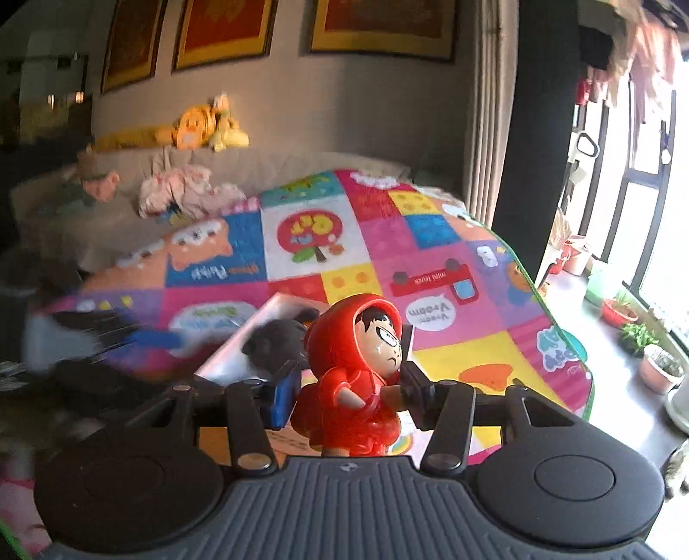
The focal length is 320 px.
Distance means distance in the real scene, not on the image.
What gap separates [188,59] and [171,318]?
180.9 centimetres

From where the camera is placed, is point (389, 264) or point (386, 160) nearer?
point (389, 264)

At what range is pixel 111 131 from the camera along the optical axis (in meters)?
1.641

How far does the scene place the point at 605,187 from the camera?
249.0cm

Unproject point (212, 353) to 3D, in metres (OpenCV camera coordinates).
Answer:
(-0.191, 0.087, 0.417)

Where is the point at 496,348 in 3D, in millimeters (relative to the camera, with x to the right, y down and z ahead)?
(248, 96, 494)

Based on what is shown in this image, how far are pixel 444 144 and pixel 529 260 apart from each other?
0.636 meters

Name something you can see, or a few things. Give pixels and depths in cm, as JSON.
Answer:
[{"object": "box", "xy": [239, 342], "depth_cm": 35.8}]

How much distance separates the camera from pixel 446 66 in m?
1.142

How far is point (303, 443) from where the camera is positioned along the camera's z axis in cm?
27.5

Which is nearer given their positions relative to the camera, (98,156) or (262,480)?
(262,480)

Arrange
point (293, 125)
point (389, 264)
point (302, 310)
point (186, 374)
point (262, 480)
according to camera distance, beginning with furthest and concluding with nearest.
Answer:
point (293, 125) → point (389, 264) → point (302, 310) → point (186, 374) → point (262, 480)

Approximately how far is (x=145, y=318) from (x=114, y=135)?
1.909 m

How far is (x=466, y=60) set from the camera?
40.96 inches

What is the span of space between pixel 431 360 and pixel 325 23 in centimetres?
157.1

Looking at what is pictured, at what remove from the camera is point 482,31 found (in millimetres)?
738

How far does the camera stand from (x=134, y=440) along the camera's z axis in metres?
0.054

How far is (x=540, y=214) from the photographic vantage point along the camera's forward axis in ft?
3.419
